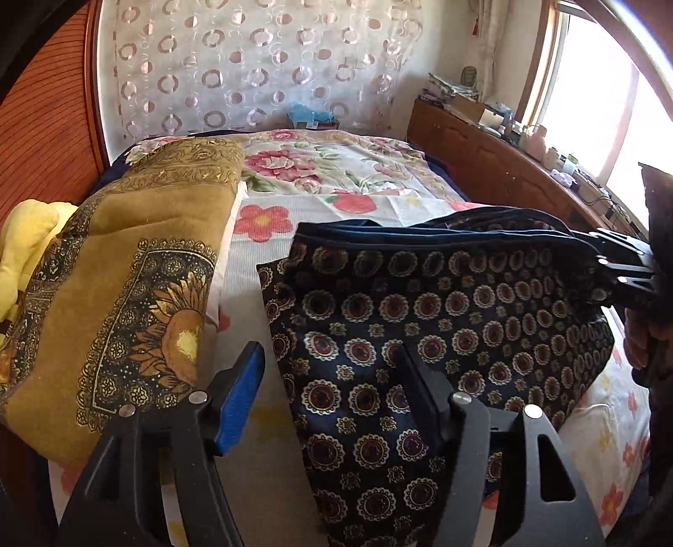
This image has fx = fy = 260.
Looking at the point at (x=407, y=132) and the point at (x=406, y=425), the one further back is the point at (x=407, y=132).
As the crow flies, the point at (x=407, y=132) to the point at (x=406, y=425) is 2347 millimetres.
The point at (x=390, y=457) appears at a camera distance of 93 millimetres.
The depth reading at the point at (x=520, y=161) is 1051 millimetres.
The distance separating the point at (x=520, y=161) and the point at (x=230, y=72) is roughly 1913 millimetres.
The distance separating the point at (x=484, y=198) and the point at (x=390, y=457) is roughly 1690 millimetres.
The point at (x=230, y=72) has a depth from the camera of 1229 millimetres.
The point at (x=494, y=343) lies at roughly 128 millimetres from the camera.
